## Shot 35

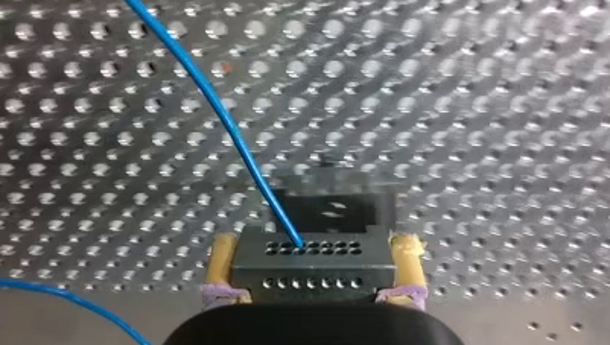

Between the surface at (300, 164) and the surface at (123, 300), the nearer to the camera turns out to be the surface at (300, 164).
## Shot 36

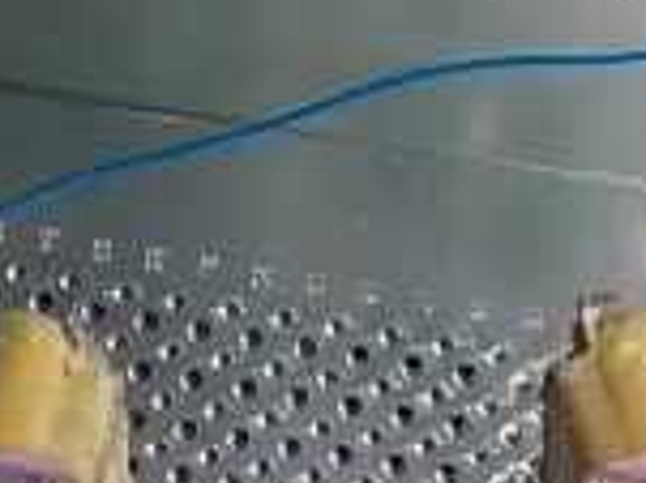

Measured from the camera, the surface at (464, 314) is 0.47m away.
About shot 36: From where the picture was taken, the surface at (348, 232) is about 0.46m away.
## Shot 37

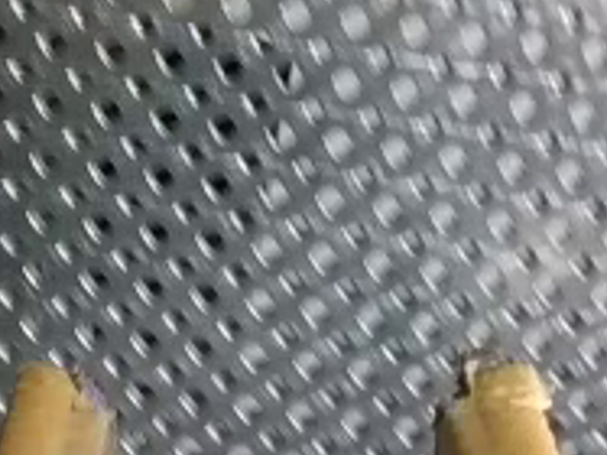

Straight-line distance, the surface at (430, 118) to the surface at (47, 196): 0.14m.
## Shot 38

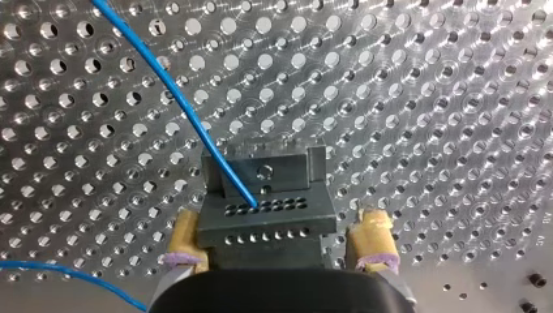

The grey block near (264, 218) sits 0.13m from the camera.
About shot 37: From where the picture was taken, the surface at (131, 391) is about 0.36m away.
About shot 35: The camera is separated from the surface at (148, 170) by 0.28m.
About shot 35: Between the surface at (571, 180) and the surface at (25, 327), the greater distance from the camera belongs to the surface at (25, 327).
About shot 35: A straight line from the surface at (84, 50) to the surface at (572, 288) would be 0.33m long.
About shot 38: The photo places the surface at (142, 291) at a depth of 0.30m.
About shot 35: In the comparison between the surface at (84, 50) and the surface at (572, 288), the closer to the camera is the surface at (84, 50).
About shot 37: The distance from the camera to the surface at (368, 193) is 0.34m.
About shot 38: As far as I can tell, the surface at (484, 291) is 0.32m from the camera.
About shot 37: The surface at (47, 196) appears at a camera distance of 0.34m.
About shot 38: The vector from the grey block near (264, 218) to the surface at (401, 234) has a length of 0.19m.
